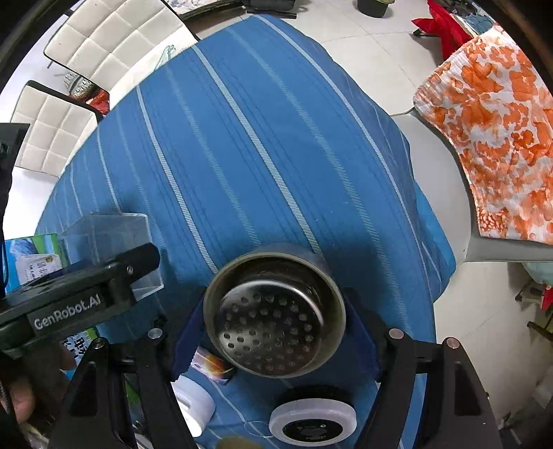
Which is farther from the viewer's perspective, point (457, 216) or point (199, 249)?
point (457, 216)

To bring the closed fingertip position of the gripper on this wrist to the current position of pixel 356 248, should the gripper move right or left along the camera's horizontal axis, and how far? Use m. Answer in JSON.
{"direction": "right", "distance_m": 0.049}

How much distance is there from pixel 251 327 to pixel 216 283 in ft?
0.08

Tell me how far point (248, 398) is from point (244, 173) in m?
0.18

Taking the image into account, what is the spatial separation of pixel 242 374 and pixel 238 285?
10.9 centimetres

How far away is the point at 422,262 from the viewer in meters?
0.12

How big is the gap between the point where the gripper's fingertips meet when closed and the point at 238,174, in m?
0.08

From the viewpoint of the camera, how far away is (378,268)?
0.12 m

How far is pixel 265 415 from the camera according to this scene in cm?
14.2

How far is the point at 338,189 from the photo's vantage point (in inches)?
4.76

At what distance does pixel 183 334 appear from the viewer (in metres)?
0.07

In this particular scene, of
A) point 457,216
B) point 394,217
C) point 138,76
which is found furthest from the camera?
point 138,76

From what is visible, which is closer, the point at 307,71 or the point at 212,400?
the point at 307,71

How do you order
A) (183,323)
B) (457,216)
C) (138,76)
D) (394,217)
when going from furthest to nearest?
(138,76) > (457,216) > (394,217) > (183,323)

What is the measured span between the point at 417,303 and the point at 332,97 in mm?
149

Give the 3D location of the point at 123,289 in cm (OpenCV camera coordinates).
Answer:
(-7.6, 2.7, 8.7)

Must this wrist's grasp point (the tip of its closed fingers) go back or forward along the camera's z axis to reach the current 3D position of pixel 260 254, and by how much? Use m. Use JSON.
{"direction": "back", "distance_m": 0.039}

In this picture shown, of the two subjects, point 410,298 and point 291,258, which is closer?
point 291,258

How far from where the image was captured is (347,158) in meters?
0.12

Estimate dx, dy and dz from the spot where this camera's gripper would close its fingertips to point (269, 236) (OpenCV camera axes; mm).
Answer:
(-3, -37, 1)

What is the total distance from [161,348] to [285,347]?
50 millimetres

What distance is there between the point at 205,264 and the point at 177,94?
13.9 centimetres

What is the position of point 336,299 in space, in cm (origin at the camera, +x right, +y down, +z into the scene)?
(2.7, 2.7, 8.8)

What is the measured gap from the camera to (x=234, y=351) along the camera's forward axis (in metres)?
0.09

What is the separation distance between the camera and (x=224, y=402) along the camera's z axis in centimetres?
14.7

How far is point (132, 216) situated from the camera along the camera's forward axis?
127mm

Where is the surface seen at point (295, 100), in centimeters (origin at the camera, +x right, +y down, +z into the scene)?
(1.5, -9.0, 12.0)
